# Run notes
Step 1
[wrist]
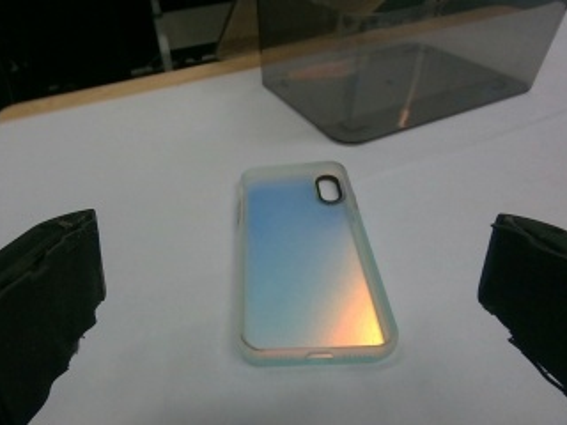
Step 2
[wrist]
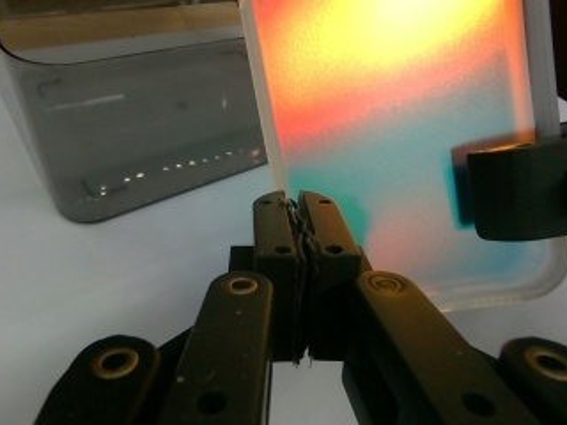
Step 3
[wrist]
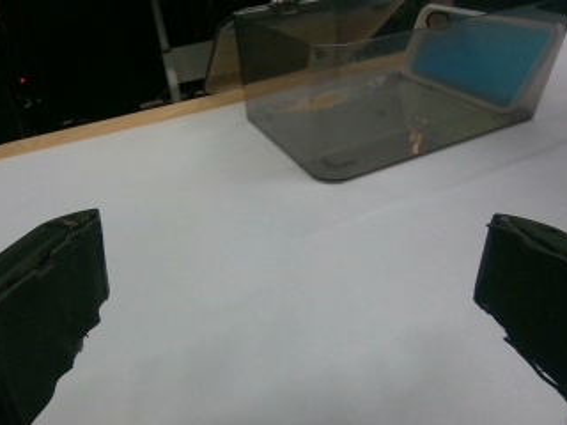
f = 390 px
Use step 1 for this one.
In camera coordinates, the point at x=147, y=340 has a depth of 185 millimetres.
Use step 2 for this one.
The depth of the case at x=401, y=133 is 121 millimetres.
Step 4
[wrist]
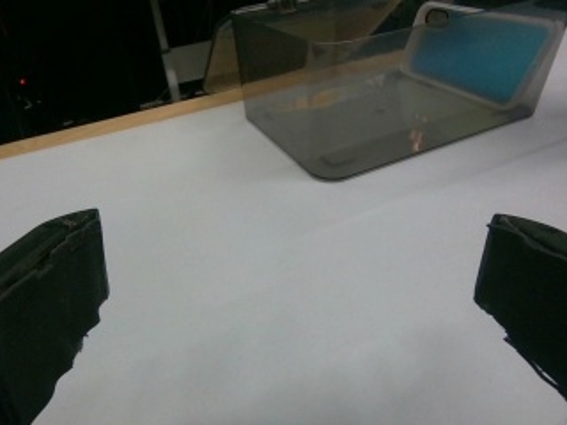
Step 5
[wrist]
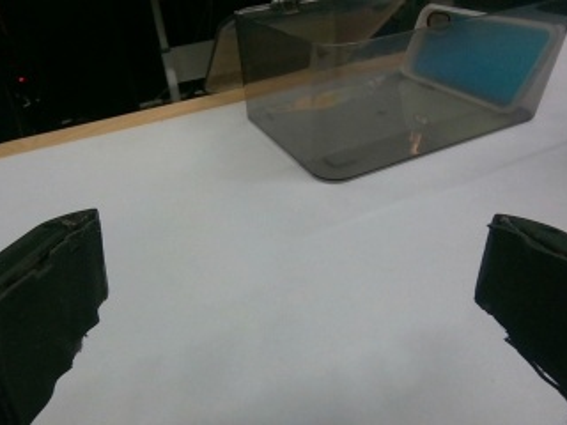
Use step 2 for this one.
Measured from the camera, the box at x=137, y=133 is 266 millimetres away.
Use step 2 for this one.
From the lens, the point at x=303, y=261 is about 84 millimetres away.
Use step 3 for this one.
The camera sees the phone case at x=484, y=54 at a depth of 285 millimetres.
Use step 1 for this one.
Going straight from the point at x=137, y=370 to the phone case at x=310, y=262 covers 106 millimetres.
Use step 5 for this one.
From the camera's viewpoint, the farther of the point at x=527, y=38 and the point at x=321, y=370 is the point at x=527, y=38.
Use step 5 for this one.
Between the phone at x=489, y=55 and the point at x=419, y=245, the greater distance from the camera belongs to the phone at x=489, y=55.
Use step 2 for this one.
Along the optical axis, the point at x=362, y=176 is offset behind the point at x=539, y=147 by 35 millimetres.
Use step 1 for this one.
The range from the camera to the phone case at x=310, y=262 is 222 millimetres.
